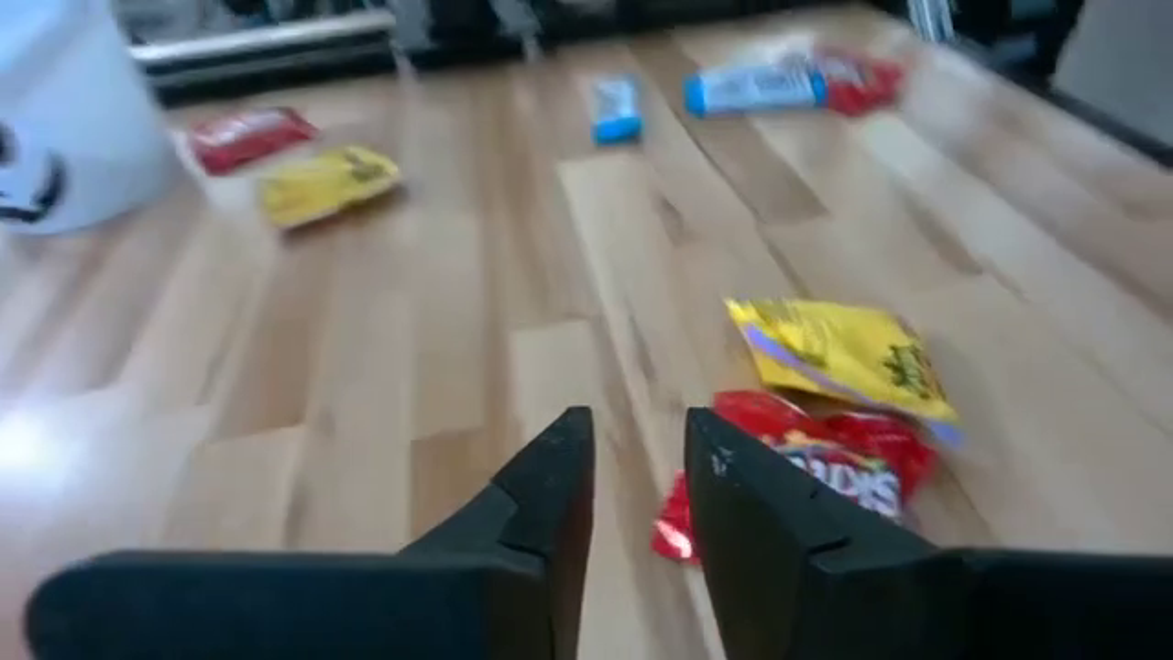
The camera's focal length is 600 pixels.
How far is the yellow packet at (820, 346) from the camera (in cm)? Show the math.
True span ≈ 7.6 cm
Edge pixels: (732, 318), (938, 384)
Apparent span = √((938 − 732)² + (384 − 318)²) = 216 px
Depth = focal length × true span / apparent span = 600 × 7.6 / 216 = 21.1 cm
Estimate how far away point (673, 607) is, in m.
0.179
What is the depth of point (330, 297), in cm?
29.8
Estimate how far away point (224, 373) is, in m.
0.266
